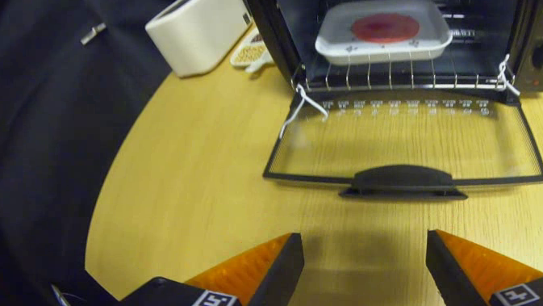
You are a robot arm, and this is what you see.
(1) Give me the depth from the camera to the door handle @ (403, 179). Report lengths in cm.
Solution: roughly 20.3 cm
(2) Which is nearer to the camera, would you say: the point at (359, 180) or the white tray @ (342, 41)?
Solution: the point at (359, 180)
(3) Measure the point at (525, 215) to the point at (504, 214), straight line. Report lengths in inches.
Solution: roughly 0.9 in
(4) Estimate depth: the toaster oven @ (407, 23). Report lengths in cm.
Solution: roughly 23.8 cm
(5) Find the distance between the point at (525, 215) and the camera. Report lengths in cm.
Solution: roughly 15.5 cm
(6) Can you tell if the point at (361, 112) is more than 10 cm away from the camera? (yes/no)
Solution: yes
